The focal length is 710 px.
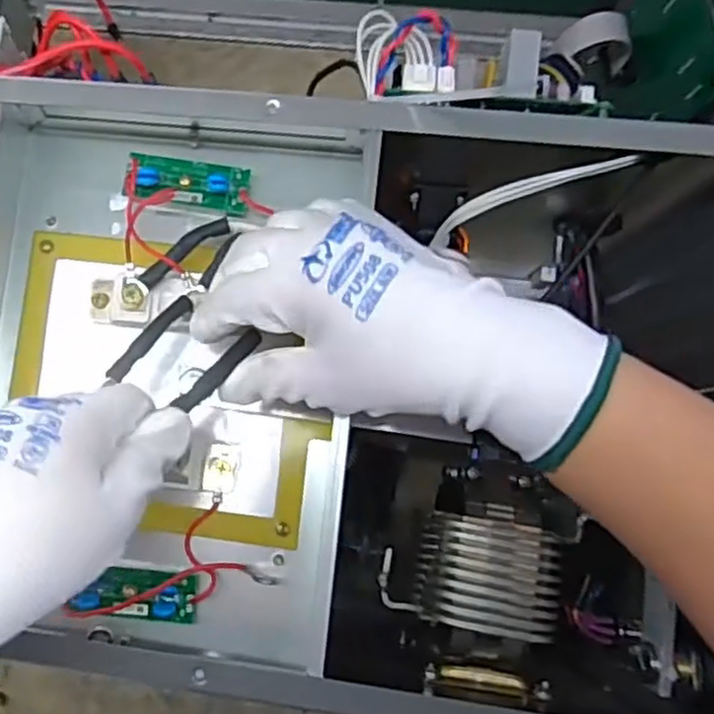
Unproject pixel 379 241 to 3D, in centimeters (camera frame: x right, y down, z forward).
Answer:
(0.4, -4.5, 29.3)

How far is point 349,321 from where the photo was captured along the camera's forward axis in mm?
279

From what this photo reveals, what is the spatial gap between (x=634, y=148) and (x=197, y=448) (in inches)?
9.93

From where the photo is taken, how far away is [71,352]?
1.391 feet

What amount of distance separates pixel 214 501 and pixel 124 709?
29.2 centimetres

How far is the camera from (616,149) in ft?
1.240

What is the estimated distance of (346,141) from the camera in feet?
1.280

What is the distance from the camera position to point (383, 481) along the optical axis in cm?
52.5

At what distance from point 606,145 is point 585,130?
1.2cm

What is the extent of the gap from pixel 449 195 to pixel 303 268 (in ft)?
0.639

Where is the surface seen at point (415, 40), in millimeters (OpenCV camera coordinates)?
(23, -162, 390)

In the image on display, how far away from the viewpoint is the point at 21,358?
14.36 inches

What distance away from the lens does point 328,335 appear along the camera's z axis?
0.935ft

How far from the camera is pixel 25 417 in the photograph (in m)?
0.247

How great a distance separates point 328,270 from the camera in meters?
0.277

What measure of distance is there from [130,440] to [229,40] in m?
0.471

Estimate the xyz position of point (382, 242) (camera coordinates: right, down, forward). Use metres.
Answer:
(0.005, -0.045, 0.293)

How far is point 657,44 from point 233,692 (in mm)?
431
